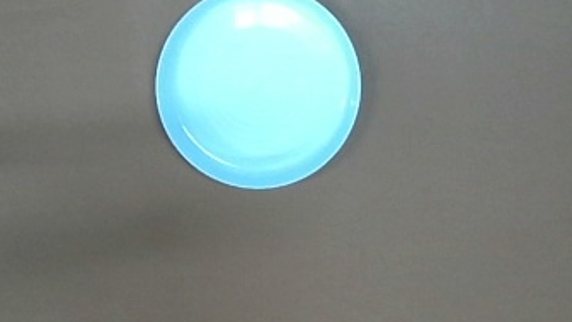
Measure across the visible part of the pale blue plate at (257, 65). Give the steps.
True span ≈ 18.5 cm
Edge pixels: (155, 86), (360, 86)
Span in the image = 360 - 155 = 205 px
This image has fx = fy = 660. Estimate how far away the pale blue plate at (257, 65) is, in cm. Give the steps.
Distance = focal length * true span / span in the image = 660 * 18.5 / 205 = 59.6 cm
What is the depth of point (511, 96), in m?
0.611
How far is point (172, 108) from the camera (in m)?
0.605
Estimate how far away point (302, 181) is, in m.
0.625
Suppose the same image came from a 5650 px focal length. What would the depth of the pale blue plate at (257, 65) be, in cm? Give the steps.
Distance = focal length * true span / span in the image = 5650 * 18.5 / 205 = 509.9 cm
